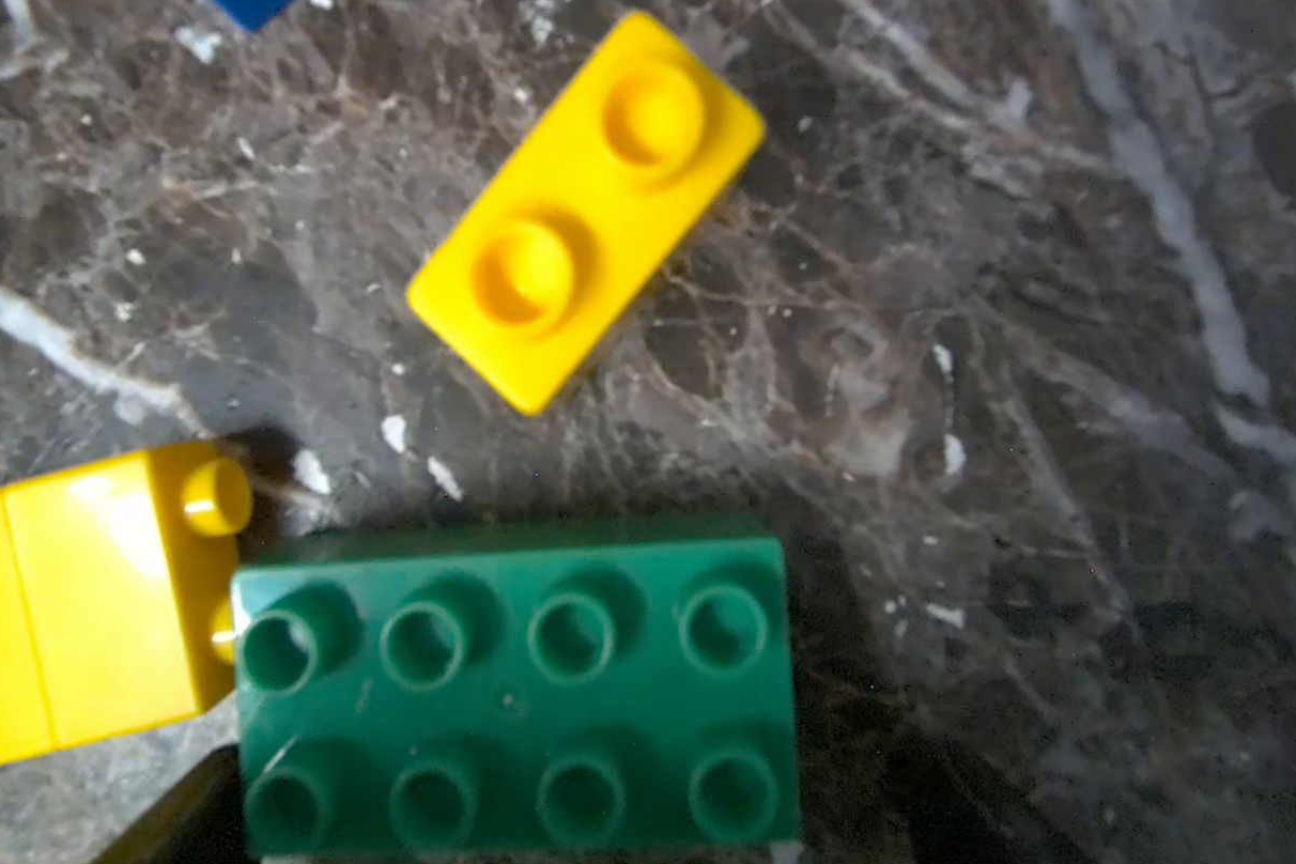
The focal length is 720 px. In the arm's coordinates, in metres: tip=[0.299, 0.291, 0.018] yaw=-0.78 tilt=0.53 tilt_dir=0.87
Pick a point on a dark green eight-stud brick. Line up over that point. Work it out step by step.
Dark green eight-stud brick: pixel (520, 685)
Going straight down, the gripper lands at: (576, 778)
Error right in the picture: about -0.005 m
Error up in the picture: about 0.016 m
Picture right, in the arm's axes = (cos(yaw), sin(yaw)) = (cos(-0.78), sin(-0.78)) = (0.711, -0.703)
Picture up, in the arm's axes = (-sin(yaw), cos(yaw)) = (0.703, 0.711)
Move = error right * picture right + error up * picture up = -0.005 * (0.711, -0.703) + 0.016 * (0.703, 0.711) = (0.008, 0.015) m
Goal = tip + move = (0.299, 0.291) + (0.008, 0.015) = (0.307, 0.306) m
Distance to move = sqrt(0.008^2 + 0.015^2) = 0.017 m
Already lined up (within 0.02 m)? 0.017 < 0.02, so yes
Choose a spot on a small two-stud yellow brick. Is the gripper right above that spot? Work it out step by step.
Small two-stud yellow brick: pixel (584, 215)
Going straight down, the gripper lands at: (576, 778)
Error right in the picture: about 0.002 m
Error up in the picture: about 0.060 m
Picture right, in the arm's axes = (cos(yaw), sin(yaw)) = (cos(-0.78), sin(-0.78)) = (0.711, -0.703)
Picture up, in the arm's axes = (-sin(yaw), cos(yaw)) = (0.703, 0.711)
Move = error right * picture right + error up * picture up = 0.002 * (0.711, -0.703) + 0.060 * (0.703, 0.711) = (0.044, 0.041) m
Goal = tip + move = (0.299, 0.291) + (0.044, 0.041) = (0.343, 0.332) m
Distance to move = sqrt(0.044^2 + 0.041^2) = 0.060 m
Lined up (within 0.02 m)? 0.060 >= 0.02, so no
